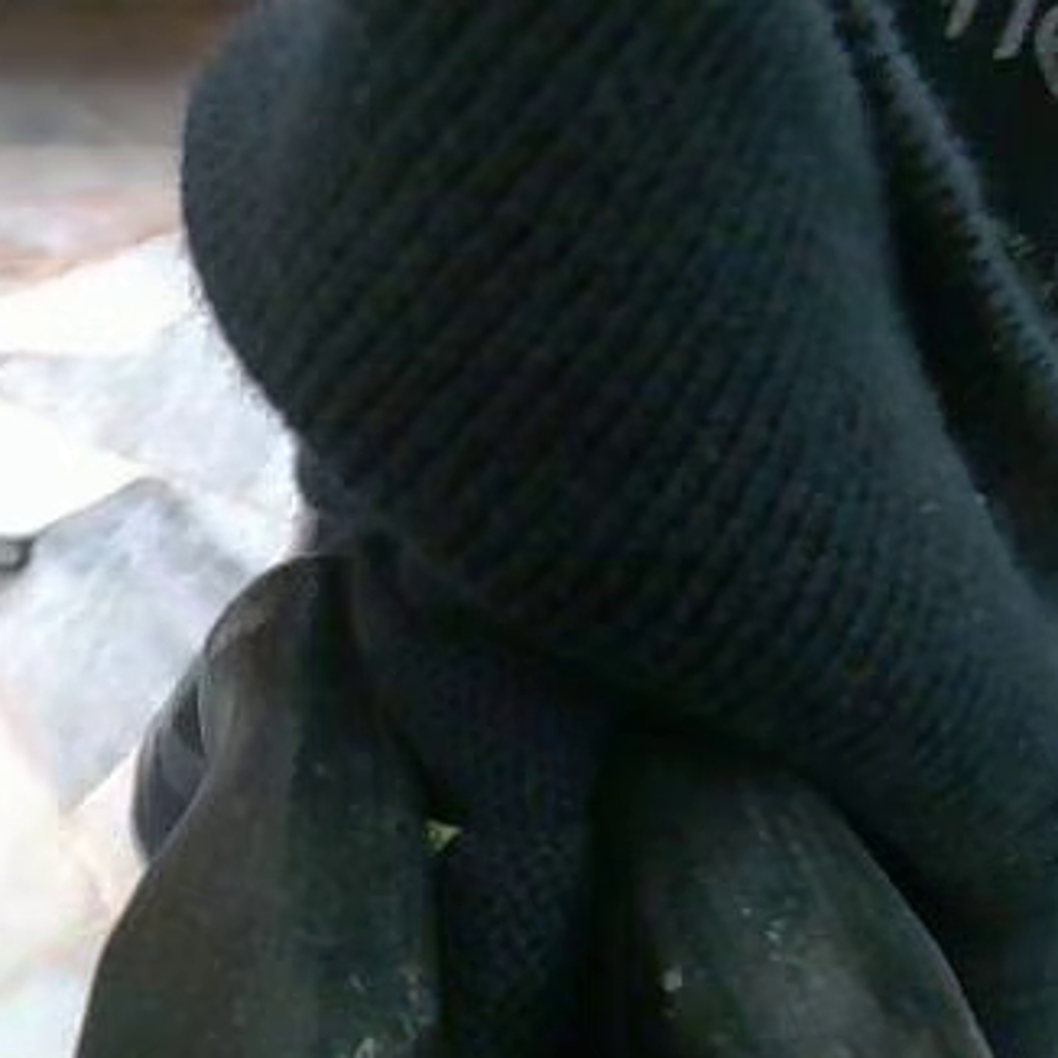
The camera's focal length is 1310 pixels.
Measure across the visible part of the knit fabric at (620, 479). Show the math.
Real span ≈ 3.7 cm
Endpoints: (383, 596), (1018, 285)
Span in the image = √((1018 - 383)² + (596 - 285)²) = 707 px
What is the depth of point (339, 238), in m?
0.06
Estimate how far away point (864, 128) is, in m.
0.06
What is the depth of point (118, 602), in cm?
92.6
